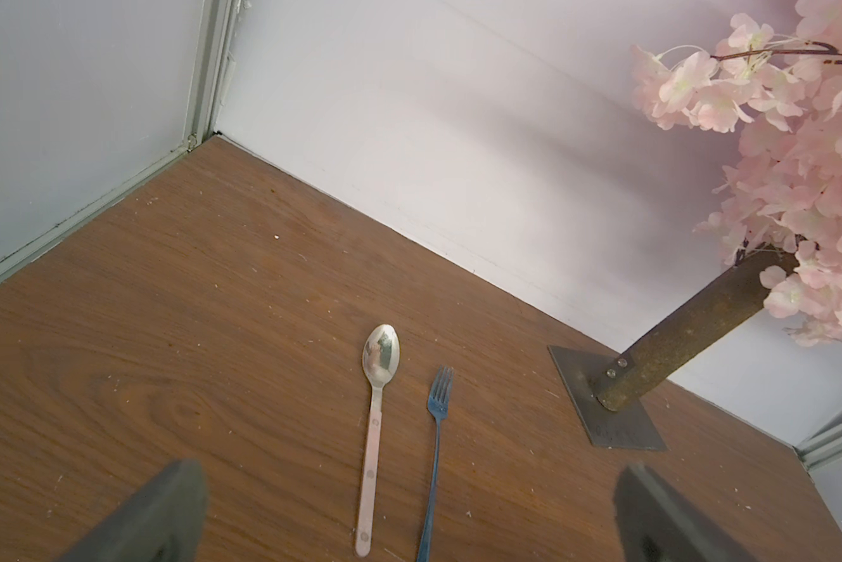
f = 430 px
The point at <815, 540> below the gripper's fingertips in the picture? yes
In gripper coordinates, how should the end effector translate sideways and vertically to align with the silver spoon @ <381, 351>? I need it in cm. left: 2.6, down: 23.8
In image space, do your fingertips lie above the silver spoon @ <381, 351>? no
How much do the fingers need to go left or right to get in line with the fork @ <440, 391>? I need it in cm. right: 4.1
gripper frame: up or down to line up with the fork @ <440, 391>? down
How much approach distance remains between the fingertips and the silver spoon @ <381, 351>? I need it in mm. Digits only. 304
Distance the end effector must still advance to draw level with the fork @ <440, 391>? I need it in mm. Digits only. 304
